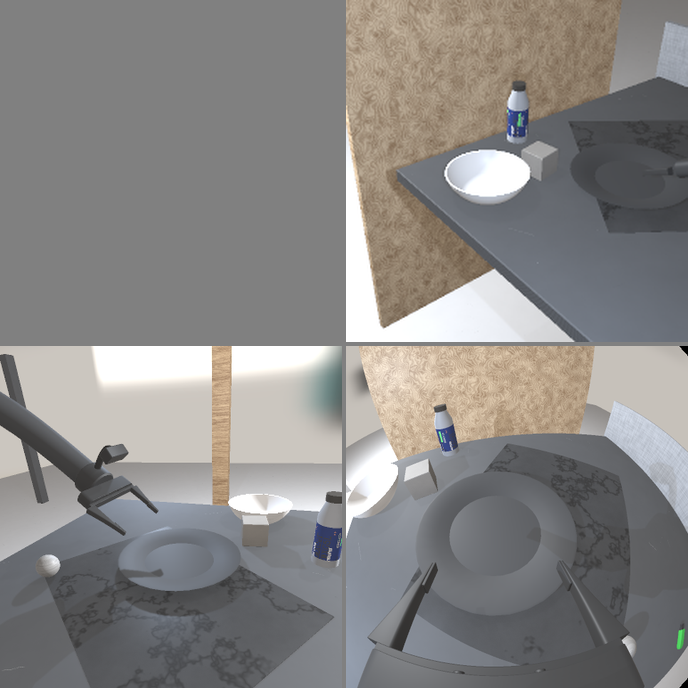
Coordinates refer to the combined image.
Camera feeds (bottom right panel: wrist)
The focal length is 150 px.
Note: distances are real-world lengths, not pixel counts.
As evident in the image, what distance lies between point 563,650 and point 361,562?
35.8 cm

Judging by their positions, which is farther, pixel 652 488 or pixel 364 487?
pixel 652 488

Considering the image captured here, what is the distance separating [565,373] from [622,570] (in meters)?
0.70

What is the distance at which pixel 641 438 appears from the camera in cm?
34.8

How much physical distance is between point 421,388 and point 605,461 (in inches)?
25.58

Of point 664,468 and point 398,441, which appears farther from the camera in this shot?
point 398,441

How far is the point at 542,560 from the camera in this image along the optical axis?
0.20m

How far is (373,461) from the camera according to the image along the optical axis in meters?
1.53

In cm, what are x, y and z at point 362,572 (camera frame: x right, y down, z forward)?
(-27.2, 10.1, 16.0)

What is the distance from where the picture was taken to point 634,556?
0.22 metres

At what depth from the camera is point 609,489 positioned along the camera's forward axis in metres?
0.31

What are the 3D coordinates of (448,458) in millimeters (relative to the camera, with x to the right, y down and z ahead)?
(-171, -152, 346)

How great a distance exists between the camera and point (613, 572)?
19.9cm

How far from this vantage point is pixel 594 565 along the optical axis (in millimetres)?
206

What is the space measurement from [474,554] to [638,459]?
57.7 centimetres

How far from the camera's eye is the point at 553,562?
0.20 meters

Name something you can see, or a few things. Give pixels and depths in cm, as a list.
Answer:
- plate [496,542]: 21.6 cm
- bowl [373,492]: 26.1 cm
- bottle [446,430]: 29.5 cm
- block [421,479]: 23.4 cm

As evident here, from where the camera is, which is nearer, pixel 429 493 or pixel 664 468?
pixel 429 493
